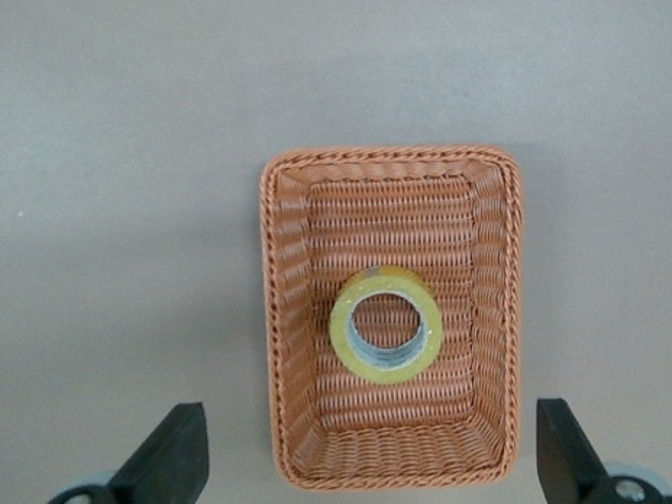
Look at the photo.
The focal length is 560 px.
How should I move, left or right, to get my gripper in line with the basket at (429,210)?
Right.
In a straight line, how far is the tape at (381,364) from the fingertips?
0.411 m.
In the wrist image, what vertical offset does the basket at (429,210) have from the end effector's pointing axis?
Up 0.008 m.
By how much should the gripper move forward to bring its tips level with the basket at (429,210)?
0.412 m.
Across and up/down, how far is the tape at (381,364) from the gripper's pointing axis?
Left 0.013 m / down 0.144 m.
